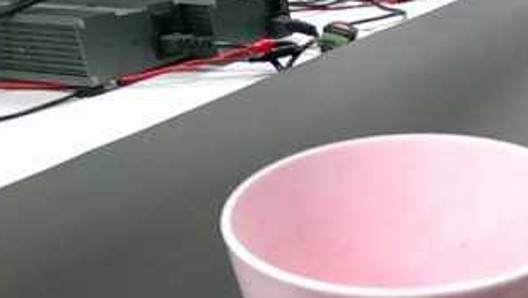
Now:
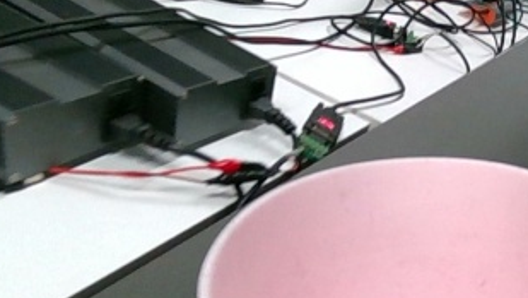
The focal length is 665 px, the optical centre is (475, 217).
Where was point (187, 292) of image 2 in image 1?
[251, 105]
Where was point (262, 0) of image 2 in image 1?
out of view
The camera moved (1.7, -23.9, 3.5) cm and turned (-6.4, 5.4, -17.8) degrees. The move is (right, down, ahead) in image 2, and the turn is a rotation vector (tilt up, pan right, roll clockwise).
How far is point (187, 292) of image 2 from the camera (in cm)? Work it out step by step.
Same point in image 1: (251, 105)
Lens distortion: small
Corrected for the turn = (251, 105) rotated by (6.4, -5.4, 17.8) degrees = (232, -56)
Shift in y = -56 - 292 = -348 px
Pixels from centre = -56 - 217 = -273 px
Depth = (focal length × move down - pixels from centre × move ahead) / shift = (665 × (-23.9) - (-273) × 3.5) / (-348) = (-15893.5 - (-955.5)) / (-348) = -14938 / (-348) = 42.9 cm
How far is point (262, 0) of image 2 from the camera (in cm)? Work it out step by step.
Same point in image 1: out of view, so can't triangulate
Depth ≈ 88.2 cm
